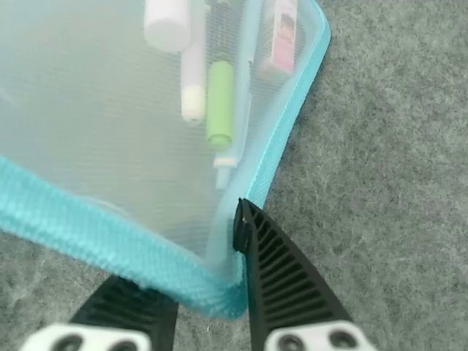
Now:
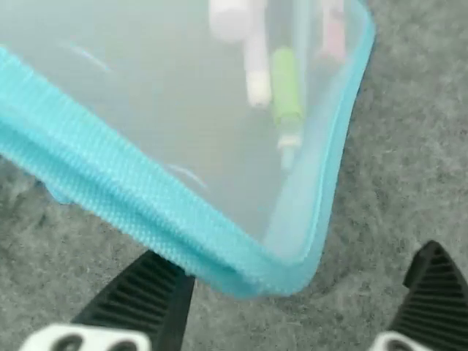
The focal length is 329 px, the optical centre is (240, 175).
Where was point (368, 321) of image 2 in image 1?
out of view
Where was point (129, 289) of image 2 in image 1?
on the gripper
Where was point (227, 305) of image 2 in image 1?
out of view
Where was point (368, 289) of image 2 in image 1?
out of view
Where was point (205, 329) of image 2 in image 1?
out of view
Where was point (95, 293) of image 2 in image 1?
out of view
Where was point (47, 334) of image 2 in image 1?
on the gripper
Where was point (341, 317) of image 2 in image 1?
out of view
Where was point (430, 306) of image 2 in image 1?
on the gripper
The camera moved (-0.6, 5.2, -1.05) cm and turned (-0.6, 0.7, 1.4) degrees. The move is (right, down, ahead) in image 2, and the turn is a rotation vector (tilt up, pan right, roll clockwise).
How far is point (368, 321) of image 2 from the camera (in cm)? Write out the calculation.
Same point in image 1: out of view, so can't triangulate
Estimated depth ≈ 20.3 cm
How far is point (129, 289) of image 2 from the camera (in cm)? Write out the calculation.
Same point in image 1: it moves with the camera, so can't triangulate
Estimated depth ≈ 8.3 cm
